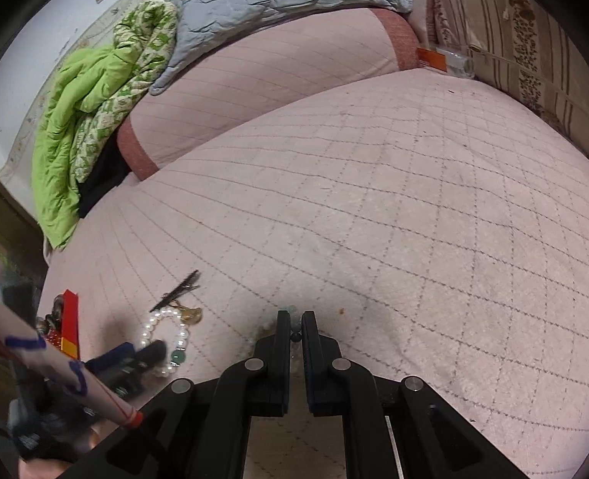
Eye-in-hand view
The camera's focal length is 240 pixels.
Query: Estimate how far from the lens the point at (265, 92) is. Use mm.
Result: Around 424 mm
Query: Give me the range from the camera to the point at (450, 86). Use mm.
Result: Around 295 mm
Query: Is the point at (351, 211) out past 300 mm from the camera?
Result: No
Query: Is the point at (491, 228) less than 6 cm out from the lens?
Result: No
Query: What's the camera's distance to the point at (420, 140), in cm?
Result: Around 22.5 cm
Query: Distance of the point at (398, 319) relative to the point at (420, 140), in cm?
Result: Around 20.3 cm
